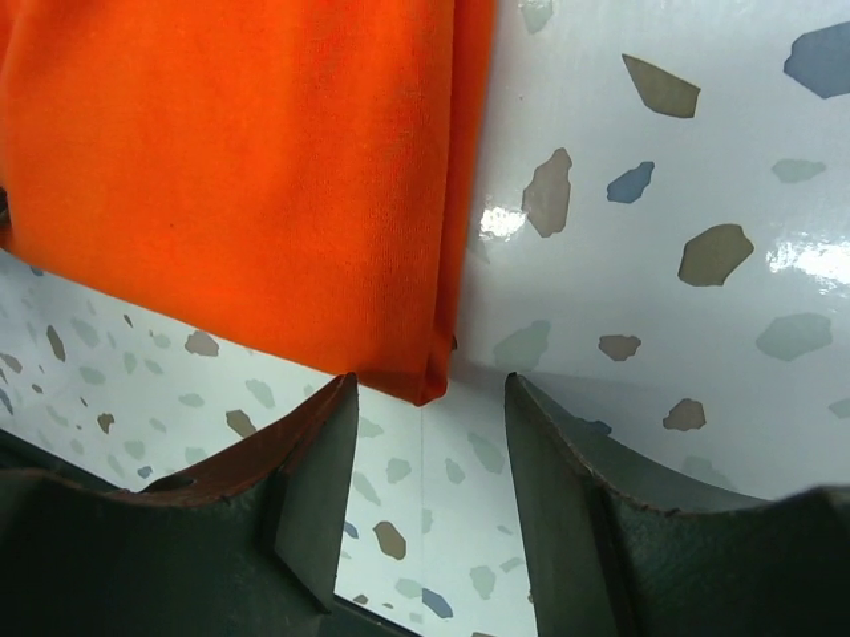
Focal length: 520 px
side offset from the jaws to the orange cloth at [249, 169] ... 5 cm left
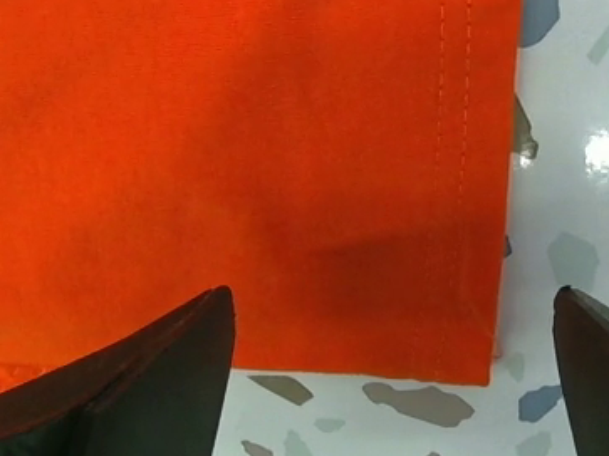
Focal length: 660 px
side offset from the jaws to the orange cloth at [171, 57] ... 5 cm left
